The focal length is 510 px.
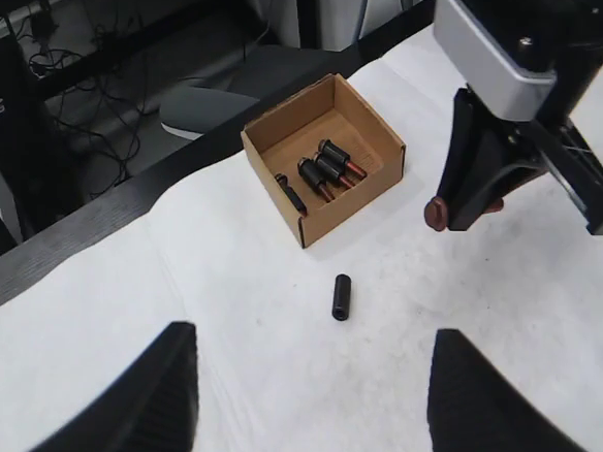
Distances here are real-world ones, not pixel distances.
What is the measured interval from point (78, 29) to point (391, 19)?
1.58m

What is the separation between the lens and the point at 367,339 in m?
0.45

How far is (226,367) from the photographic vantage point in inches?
18.00

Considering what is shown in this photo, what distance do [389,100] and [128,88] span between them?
1.48 meters

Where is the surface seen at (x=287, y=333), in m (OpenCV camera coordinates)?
(-0.013, 0.098, 0.469)

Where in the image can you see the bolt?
(438,212)

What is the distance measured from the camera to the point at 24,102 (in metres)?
1.34

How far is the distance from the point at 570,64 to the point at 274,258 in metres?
0.35

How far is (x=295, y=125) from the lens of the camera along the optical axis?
0.63 meters

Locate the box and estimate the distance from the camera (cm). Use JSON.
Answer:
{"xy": [351, 207], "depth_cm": 53.2}

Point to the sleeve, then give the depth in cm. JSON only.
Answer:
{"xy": [343, 296], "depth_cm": 46.6}

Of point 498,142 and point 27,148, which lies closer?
point 498,142

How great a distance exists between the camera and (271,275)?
1.679ft

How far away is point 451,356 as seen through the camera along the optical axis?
0.10 meters

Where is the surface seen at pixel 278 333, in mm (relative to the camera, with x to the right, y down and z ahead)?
(-21, 99, 470)

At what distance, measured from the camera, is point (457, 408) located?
0.328ft

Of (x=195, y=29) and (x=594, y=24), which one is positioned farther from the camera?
(x=195, y=29)

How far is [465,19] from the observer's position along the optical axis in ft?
0.82

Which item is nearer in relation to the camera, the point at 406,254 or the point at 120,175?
the point at 406,254

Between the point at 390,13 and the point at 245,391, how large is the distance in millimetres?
601
